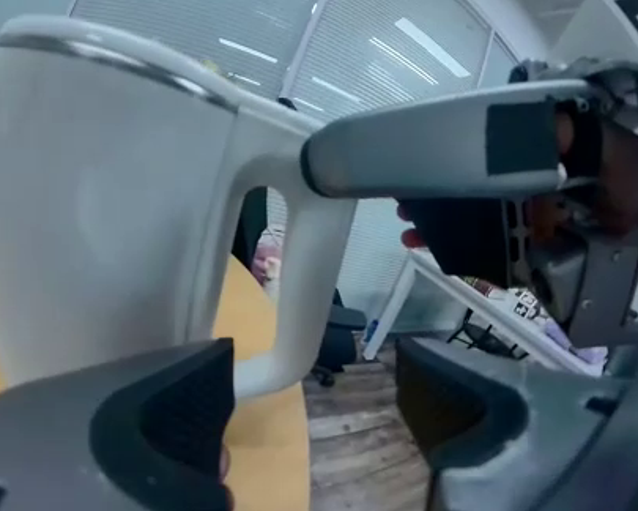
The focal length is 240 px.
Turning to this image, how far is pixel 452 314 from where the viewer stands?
205.2cm

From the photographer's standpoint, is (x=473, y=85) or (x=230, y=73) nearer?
(x=230, y=73)

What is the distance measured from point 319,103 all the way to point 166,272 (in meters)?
1.092

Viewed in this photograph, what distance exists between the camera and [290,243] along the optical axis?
10.8 centimetres

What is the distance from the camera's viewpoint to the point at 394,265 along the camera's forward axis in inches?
57.68

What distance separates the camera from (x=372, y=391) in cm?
121.4

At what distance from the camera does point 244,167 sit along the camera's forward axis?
0.283 ft

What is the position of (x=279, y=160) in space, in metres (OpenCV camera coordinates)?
(-0.016, -0.038, 0.090)

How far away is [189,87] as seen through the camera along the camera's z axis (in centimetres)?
6.0

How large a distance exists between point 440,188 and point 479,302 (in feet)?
3.234

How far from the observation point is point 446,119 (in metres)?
0.060

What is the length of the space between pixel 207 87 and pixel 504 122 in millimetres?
99

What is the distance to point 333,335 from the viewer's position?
86.4 cm

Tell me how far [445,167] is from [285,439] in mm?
257

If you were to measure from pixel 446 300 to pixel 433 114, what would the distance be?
7.215 feet

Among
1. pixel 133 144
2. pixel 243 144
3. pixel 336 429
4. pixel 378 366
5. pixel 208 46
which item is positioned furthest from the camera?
pixel 378 366

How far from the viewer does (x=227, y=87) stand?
69mm

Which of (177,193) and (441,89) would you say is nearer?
(177,193)

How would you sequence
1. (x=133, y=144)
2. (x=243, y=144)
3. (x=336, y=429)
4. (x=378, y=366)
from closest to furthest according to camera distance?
(x=133, y=144) → (x=243, y=144) → (x=336, y=429) → (x=378, y=366)

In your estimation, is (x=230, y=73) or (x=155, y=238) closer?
(x=155, y=238)

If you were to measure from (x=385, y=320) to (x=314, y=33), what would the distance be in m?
1.521

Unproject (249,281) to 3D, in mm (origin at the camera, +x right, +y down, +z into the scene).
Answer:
(-128, 49, 433)

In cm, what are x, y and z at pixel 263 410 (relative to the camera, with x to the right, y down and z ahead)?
(-5.5, 15.6, 21.8)
